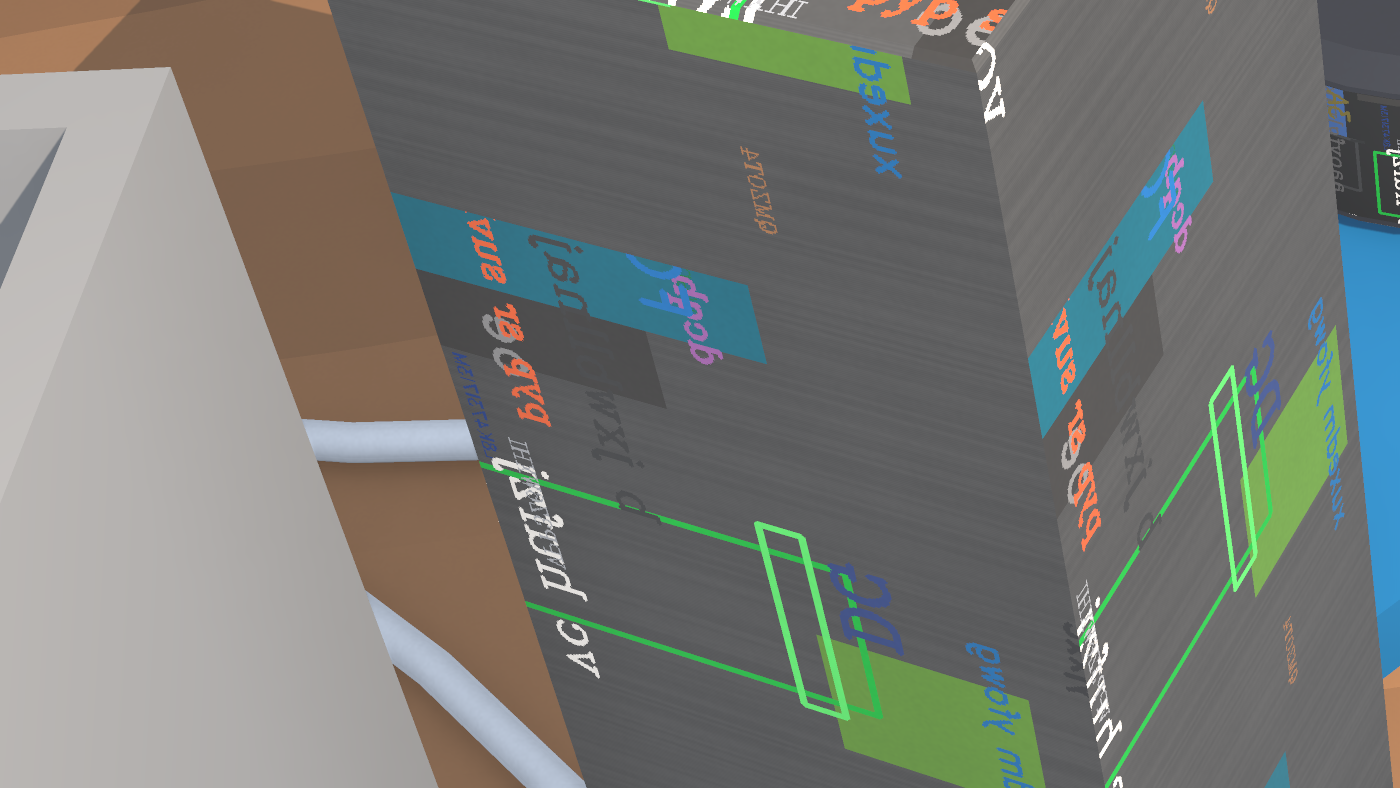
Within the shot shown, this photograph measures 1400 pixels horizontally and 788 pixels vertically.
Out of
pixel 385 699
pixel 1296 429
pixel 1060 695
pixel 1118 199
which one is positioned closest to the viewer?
pixel 1118 199

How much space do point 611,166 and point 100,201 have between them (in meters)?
0.055

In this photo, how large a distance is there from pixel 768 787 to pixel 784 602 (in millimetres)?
38

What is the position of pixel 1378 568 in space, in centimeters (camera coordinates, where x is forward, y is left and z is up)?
(53.0, -9.6, -2.5)

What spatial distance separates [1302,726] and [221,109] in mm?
285

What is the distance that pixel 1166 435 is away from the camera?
1.309 feet

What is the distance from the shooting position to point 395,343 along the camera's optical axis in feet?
2.044

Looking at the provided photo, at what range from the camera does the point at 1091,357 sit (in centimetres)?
37.7

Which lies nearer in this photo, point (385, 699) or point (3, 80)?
point (3, 80)

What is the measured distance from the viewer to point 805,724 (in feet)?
1.415

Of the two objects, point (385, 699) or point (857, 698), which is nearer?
point (857, 698)

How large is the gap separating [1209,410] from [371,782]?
11.9 cm

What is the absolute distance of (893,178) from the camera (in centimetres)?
35.5

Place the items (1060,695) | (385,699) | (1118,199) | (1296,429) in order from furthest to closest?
(385,699) → (1296,429) → (1060,695) → (1118,199)

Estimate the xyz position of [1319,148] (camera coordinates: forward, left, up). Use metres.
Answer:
(0.418, -0.069, 0.027)

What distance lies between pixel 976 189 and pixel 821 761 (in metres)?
0.106

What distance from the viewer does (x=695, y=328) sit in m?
0.388

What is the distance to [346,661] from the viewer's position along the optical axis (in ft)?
1.491

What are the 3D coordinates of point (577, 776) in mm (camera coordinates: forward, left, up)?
(541, 18, -55)

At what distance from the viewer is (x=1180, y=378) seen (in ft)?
1.308

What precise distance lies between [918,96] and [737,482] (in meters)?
0.071

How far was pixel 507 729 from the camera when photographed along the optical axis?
0.548 metres
